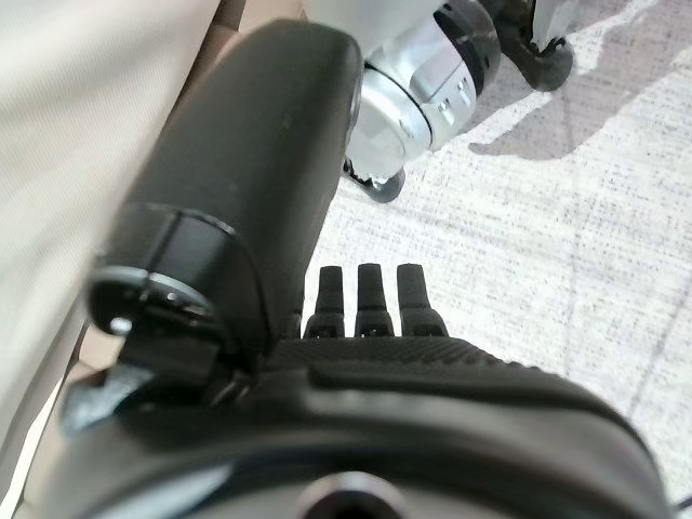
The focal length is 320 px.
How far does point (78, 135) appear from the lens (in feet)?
0.983

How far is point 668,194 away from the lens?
1.504 feet

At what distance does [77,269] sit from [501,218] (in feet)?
1.853

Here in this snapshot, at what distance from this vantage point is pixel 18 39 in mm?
261

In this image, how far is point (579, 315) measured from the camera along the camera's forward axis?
484 millimetres

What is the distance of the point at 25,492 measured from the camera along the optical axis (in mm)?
445

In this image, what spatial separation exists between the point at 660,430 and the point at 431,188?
1.575 feet

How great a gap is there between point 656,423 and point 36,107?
833mm

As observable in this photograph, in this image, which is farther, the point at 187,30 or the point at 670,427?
the point at 670,427

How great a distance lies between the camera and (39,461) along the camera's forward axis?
17.33 inches

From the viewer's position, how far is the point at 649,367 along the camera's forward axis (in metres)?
0.465

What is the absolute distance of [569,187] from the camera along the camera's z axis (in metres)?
0.486

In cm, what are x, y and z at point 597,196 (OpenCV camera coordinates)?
(40.3, -8.9, 47.8)

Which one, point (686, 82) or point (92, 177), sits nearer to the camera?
point (92, 177)

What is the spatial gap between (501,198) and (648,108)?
0.231 metres

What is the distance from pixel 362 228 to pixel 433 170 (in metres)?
0.144

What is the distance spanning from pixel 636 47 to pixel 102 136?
2.324ft

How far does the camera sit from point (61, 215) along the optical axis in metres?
0.318

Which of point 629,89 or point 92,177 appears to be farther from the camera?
point 629,89

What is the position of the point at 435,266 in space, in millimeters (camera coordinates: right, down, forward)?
(185, 15, 527)

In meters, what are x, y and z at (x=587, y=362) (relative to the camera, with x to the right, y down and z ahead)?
(0.392, 0.155, 0.482)
